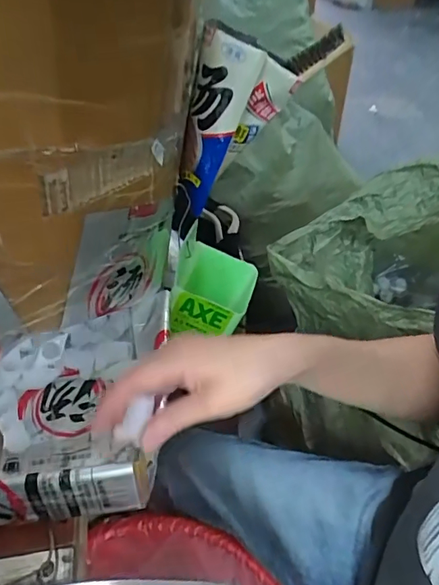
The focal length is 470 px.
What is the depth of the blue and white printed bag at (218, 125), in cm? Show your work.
Edge pixels: (223, 23), (184, 236)
Real size ≈ 22.2 cm
Apparent size = √((223 − 184)² + (236 − 23)²) = 217 px
Depth = focal length × real size / apparent size = 470 × 22.2 / 217 = 48.1 cm
